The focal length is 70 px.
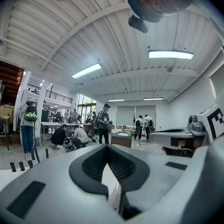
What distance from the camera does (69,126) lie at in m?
2.867

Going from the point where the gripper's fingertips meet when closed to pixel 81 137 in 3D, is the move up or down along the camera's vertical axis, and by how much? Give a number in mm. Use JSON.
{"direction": "down", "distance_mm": 816}

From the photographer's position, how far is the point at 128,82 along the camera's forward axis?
303.0 centimetres

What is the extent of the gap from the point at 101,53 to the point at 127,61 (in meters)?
0.816

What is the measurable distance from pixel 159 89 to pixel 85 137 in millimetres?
4411

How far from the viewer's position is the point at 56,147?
5.668ft

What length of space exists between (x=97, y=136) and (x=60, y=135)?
2.640 metres

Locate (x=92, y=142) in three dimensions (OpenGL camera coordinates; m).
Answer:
(-0.944, -1.477, -2.934)

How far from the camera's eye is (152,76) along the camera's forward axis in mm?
2343

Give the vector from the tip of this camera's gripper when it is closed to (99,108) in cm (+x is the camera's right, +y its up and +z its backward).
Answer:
(-94.7, 33.8, -484.5)

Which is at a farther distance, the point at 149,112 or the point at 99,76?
the point at 149,112

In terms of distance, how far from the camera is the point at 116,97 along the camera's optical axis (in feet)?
15.538

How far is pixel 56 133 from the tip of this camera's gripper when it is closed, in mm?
2579

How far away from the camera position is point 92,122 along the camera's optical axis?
4.087 meters

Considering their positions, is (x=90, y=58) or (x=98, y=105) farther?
(x=98, y=105)

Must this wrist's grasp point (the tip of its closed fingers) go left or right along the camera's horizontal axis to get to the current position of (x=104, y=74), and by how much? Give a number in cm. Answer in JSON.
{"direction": "left", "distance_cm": 29.4}

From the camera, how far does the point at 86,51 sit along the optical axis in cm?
138.4

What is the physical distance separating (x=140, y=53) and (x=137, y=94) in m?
2.851

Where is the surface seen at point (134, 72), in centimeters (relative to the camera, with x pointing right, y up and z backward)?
(81.7, 142.9, -214.3)

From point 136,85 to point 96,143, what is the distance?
3491mm

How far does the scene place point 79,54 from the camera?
1.437m

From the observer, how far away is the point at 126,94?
4.354 meters

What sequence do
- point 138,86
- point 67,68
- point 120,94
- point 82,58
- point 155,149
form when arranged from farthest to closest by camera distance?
point 120,94
point 138,86
point 155,149
point 67,68
point 82,58

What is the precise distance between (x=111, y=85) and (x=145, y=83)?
167.8 cm

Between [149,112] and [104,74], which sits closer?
[104,74]

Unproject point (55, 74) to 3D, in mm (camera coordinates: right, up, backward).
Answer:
(-2483, 1695, -2123)

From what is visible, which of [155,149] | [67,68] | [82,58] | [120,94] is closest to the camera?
[82,58]
